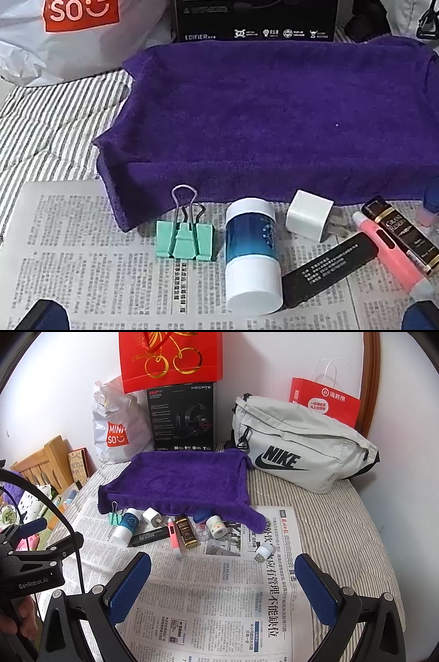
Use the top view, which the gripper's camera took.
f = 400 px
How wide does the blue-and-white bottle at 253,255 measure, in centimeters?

Close to 3.5 centimeters.

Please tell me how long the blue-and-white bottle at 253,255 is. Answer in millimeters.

Around 80 millimeters long.

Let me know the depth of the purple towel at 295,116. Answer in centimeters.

I'd say 38.9 centimeters.

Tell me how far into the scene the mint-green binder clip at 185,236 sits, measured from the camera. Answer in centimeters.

28.1 centimeters, roughly.

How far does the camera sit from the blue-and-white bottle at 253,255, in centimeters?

The camera is 24.6 centimeters from the blue-and-white bottle at 253,255.

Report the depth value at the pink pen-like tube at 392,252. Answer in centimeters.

Looks like 26.7 centimeters.

